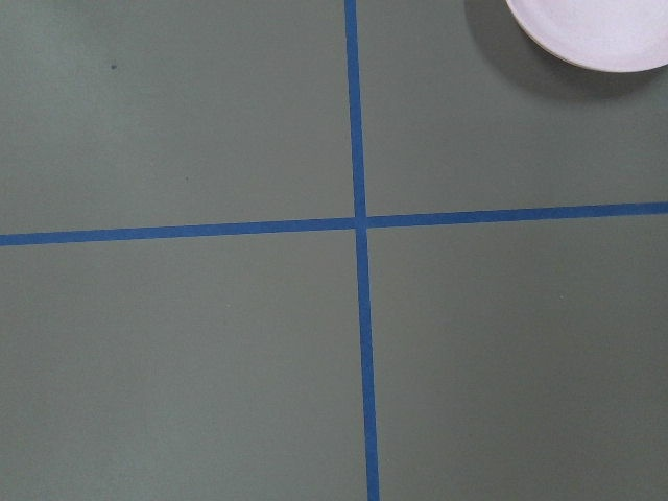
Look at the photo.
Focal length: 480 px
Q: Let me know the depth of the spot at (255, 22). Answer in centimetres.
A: 43.0 cm.
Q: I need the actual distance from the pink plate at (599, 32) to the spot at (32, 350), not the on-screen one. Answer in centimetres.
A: 56.6 cm.
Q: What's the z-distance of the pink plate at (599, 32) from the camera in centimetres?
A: 41.1 cm.
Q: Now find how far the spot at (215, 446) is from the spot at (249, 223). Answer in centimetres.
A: 19.5 cm.
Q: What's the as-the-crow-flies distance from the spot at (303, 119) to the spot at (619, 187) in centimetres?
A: 27.6 cm.
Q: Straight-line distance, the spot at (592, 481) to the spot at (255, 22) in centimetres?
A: 48.8 cm.
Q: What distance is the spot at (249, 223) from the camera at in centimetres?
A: 42.4 cm.
